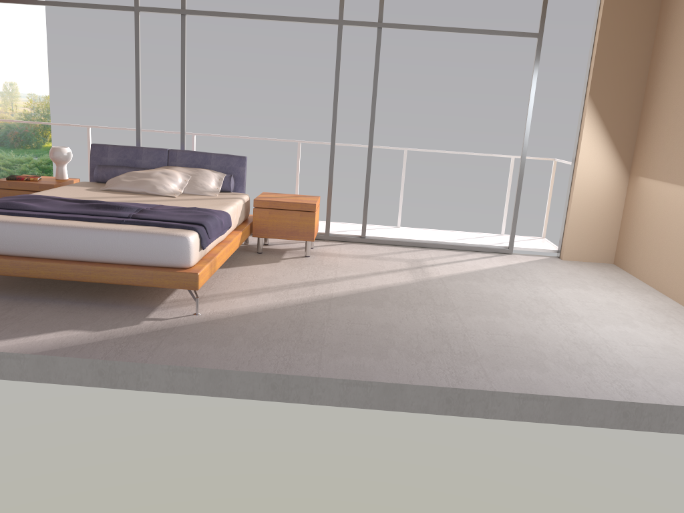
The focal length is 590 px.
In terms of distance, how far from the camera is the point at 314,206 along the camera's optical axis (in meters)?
5.89

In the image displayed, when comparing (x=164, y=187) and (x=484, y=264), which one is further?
(x=484, y=264)

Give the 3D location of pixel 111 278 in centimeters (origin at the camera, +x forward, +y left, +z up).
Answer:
(417, 162, -16)

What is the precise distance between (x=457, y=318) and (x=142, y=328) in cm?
227

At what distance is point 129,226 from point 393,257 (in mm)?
2934

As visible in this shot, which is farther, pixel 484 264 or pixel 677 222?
pixel 484 264

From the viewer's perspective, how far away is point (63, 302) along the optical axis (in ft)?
14.0

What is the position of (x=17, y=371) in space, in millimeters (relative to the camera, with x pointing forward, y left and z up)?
(3425, 1875, -662)

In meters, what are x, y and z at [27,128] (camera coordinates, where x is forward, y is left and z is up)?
(23.44, 12.47, 5.06)

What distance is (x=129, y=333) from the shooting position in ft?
12.4

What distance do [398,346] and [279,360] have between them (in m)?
0.82

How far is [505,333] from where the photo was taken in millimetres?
4267

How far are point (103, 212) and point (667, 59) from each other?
5.47 metres

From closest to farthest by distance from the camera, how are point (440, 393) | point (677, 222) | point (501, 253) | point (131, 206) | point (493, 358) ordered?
point (440, 393) → point (493, 358) → point (131, 206) → point (677, 222) → point (501, 253)

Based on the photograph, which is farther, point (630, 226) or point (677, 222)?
point (630, 226)

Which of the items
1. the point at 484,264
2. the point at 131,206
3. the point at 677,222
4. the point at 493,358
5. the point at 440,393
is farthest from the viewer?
the point at 484,264

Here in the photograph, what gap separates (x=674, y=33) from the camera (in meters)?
5.78

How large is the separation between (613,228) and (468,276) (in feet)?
6.81

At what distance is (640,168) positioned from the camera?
6257mm

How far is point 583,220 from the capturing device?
6.65 m

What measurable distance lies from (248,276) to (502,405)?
2654 mm

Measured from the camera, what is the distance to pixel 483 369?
3630mm

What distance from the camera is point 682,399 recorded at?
340cm
